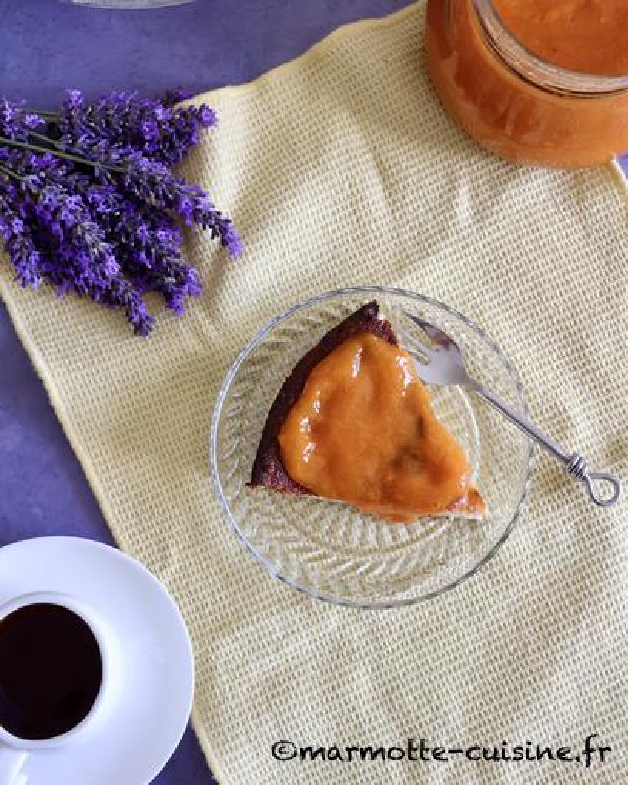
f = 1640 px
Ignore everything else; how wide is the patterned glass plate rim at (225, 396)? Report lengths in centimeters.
16.1 cm.
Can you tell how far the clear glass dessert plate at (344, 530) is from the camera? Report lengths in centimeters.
82.4 cm.
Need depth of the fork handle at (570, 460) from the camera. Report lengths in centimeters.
79.7 cm.
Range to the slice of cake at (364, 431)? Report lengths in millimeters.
783 mm.
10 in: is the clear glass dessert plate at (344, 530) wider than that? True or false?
False.
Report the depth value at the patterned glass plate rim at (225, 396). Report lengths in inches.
32.4 in.
